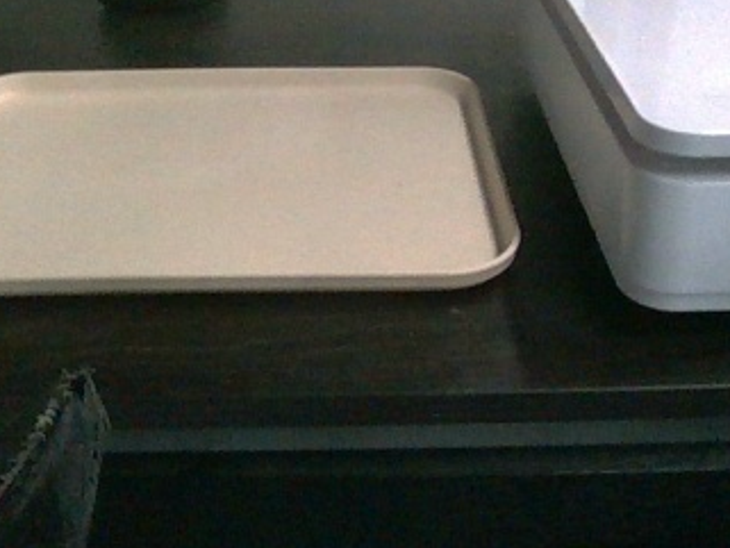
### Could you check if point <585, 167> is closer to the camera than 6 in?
nope

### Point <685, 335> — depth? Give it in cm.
about 35.6 cm

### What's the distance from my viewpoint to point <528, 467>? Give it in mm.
about 345 mm

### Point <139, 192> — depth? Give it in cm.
about 45.9 cm

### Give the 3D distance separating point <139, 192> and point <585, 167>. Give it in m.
about 0.217 m

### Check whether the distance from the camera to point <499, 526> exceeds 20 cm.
yep

